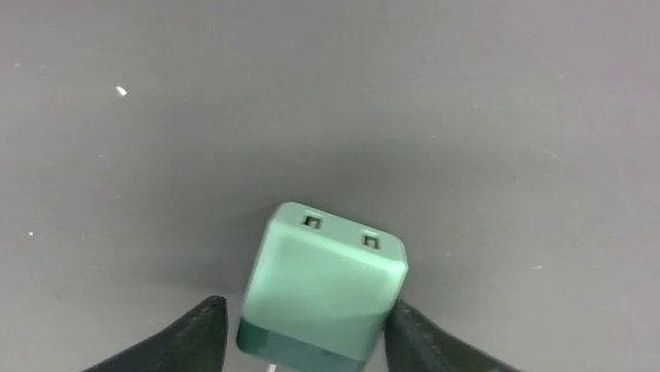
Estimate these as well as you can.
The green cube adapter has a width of 39 mm.
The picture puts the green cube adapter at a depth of 119 mm.
